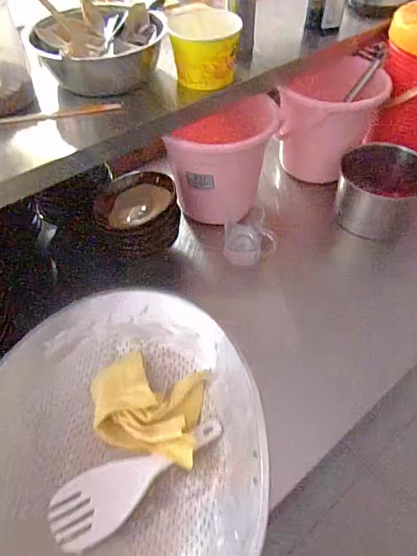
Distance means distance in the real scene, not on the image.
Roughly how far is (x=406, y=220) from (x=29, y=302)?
77.3 centimetres

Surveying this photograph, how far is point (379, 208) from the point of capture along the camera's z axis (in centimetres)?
89.5

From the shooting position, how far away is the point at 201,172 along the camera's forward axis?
2.839 feet

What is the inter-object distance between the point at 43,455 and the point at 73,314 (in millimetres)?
218

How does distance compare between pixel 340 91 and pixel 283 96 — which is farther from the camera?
pixel 340 91

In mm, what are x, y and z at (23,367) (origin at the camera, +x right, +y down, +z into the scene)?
(-280, 135, 638)

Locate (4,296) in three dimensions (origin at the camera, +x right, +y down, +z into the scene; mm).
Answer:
(-333, 30, 688)

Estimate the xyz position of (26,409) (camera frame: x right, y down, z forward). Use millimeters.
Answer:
(-267, 192, 617)

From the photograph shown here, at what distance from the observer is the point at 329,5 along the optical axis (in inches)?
35.25

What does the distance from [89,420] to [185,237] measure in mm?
445

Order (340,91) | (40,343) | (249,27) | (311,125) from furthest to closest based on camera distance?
(340,91) → (311,125) → (249,27) → (40,343)

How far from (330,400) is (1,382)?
0.655m

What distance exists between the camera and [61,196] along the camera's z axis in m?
0.751

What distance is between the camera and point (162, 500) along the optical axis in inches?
23.08

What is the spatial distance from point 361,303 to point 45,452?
700 mm

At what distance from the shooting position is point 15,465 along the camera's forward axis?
0.572 m

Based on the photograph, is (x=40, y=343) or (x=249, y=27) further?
(x=249, y=27)

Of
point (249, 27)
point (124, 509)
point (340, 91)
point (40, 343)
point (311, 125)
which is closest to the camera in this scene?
point (124, 509)

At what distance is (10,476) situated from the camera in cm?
56.2

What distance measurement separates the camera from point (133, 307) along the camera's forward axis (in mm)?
728

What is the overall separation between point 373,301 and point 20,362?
723 millimetres

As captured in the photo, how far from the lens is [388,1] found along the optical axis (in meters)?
1.047

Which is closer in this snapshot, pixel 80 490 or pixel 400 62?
pixel 80 490
